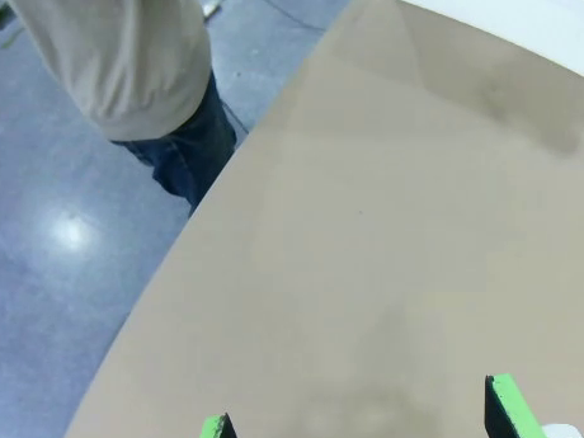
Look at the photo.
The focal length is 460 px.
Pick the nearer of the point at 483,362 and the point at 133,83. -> the point at 483,362
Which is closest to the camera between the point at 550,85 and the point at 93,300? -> the point at 550,85
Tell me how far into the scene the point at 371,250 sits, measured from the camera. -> 50.6 cm
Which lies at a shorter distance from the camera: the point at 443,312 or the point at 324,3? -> the point at 443,312
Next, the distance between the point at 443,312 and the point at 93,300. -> 134.8 cm
